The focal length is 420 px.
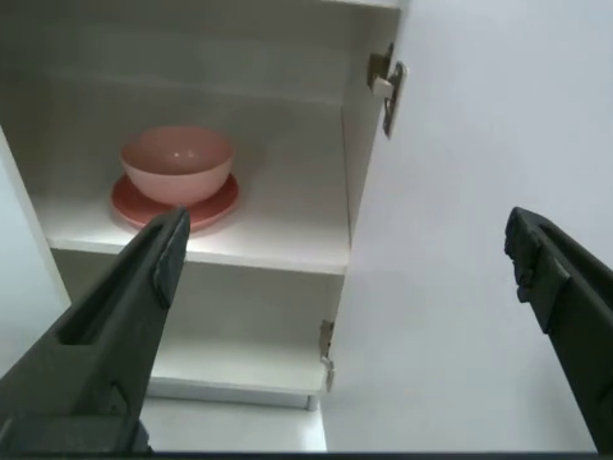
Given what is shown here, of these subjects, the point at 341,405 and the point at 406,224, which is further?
the point at 341,405

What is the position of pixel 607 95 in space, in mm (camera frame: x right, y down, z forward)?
(102, -46, 137)

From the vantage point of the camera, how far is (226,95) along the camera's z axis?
83.1 cm

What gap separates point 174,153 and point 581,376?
22.92 inches

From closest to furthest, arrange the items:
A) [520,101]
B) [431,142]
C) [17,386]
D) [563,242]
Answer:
[17,386] < [563,242] < [520,101] < [431,142]

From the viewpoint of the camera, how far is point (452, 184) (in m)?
0.241

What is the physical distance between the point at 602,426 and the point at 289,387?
650 mm

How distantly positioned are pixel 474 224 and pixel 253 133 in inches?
22.08

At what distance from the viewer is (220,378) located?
0.687 metres

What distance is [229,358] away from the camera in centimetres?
71.2

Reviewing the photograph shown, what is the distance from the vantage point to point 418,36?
29.9 centimetres

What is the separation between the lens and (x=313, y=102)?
0.844m

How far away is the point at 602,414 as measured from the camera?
0.253ft

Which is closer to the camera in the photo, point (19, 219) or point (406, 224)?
point (406, 224)

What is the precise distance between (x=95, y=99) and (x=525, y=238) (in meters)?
0.824

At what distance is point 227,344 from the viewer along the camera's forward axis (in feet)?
2.390

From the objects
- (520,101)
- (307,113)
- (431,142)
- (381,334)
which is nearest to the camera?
(520,101)

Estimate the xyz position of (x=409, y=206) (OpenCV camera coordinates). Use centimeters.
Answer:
(7.7, -1.7, 30.9)

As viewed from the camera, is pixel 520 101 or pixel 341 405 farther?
pixel 341 405

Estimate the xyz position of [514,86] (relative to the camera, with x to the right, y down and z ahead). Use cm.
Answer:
(9.4, -6.5, 18.5)

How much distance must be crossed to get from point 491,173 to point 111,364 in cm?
18.7

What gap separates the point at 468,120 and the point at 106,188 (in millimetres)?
507

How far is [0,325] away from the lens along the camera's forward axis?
0.578m
